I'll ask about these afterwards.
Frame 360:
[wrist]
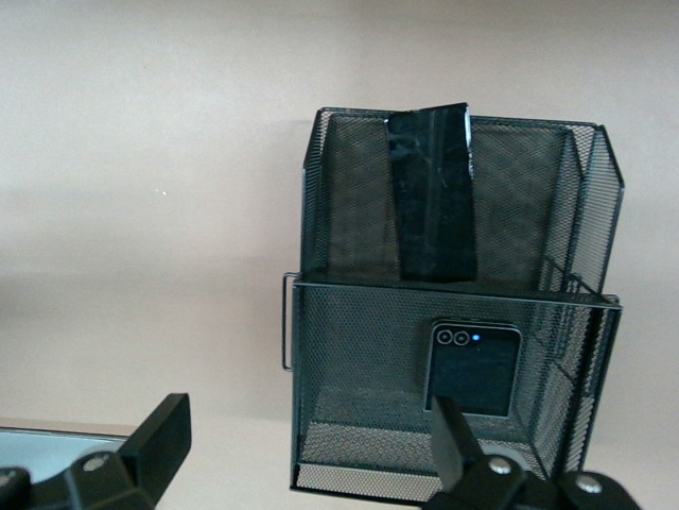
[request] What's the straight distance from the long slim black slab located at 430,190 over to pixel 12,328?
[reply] 55.8 cm.
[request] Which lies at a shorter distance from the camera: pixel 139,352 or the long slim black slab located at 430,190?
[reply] The long slim black slab located at 430,190.
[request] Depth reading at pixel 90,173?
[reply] 46.7 cm.
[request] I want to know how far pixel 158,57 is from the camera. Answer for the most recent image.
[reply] 42.9 cm.
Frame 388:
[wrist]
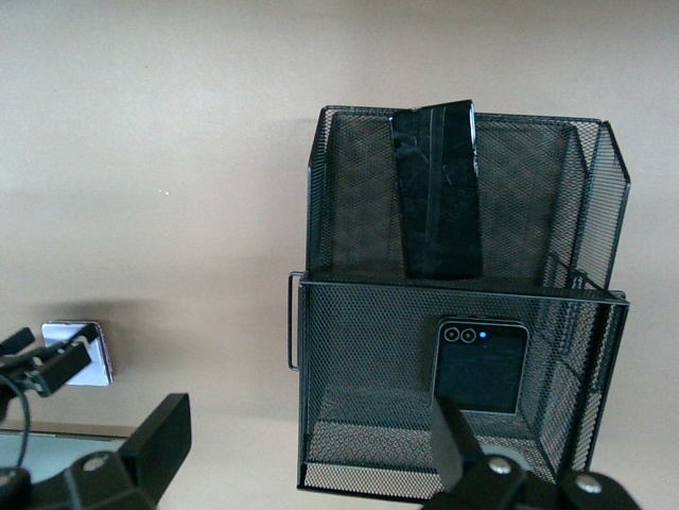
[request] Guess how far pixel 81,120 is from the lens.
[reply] 45.1 cm.
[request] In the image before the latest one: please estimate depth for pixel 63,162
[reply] 46.7 cm.
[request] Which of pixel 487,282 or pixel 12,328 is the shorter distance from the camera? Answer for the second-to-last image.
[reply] Pixel 487,282.
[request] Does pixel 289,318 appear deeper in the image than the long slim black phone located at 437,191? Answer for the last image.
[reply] Yes.
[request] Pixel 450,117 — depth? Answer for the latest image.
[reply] 34.0 cm.
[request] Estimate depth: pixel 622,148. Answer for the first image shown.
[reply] 40.9 cm.
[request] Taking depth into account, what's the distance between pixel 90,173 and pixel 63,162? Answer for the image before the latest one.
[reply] 3.4 cm.
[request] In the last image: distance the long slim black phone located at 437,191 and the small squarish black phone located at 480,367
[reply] 15.1 cm.
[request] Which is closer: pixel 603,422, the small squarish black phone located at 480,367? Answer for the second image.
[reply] The small squarish black phone located at 480,367.
